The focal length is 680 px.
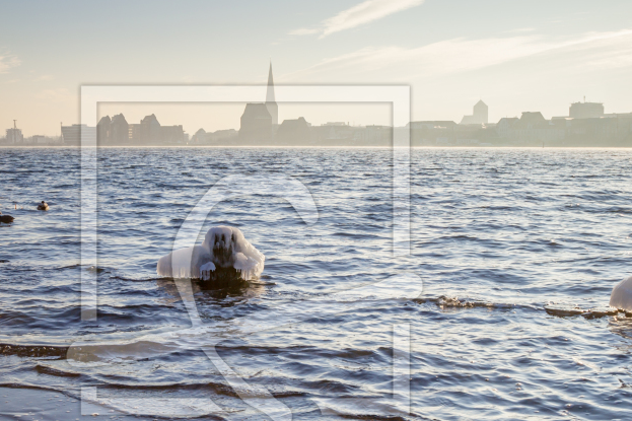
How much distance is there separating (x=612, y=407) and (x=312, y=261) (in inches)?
332

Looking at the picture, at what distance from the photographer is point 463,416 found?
538 cm

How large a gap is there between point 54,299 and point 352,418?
18.6 ft

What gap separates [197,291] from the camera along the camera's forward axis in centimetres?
1023

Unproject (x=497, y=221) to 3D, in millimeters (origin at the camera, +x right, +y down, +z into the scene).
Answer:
(5531, 426, 21703)

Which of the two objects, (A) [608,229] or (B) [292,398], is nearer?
(B) [292,398]

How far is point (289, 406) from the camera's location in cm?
542

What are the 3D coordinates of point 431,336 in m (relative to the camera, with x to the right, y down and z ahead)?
(1.34, 1.49, 7.99)

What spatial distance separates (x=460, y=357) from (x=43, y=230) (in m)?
13.5

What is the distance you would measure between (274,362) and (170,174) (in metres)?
43.5

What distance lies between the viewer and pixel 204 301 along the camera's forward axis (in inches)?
376

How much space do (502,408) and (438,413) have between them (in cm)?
58

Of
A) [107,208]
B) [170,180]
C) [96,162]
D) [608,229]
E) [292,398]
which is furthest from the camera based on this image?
[96,162]

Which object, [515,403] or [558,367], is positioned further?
[558,367]

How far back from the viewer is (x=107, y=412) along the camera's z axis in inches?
195

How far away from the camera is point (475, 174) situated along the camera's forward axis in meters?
56.2

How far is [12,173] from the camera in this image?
46.4 m

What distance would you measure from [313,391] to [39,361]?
2.72 metres

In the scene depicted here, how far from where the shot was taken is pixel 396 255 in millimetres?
14860

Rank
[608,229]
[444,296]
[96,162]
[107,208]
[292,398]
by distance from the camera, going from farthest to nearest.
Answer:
[96,162] → [107,208] → [608,229] → [444,296] → [292,398]

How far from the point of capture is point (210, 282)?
1062cm

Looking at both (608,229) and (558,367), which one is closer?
(558,367)

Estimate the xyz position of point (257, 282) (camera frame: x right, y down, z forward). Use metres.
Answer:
(-0.98, 1.20, 11.10)
